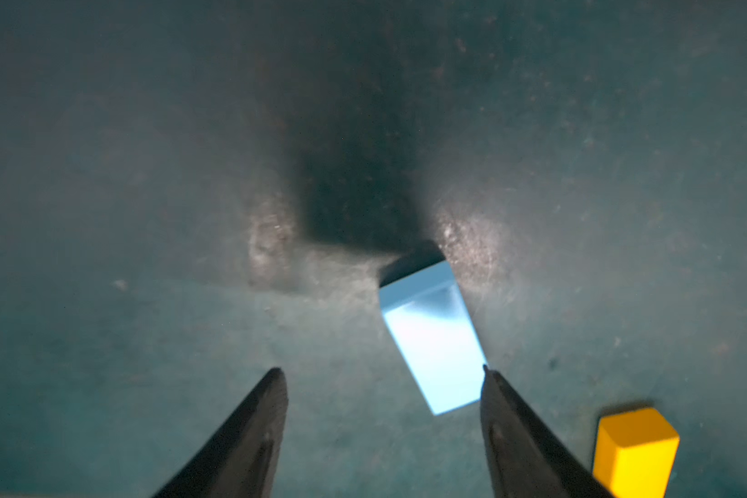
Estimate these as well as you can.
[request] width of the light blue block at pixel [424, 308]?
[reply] 2.7 cm
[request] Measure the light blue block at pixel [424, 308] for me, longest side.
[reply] 5.4 cm
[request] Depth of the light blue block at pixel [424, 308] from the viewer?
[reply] 10.4 cm
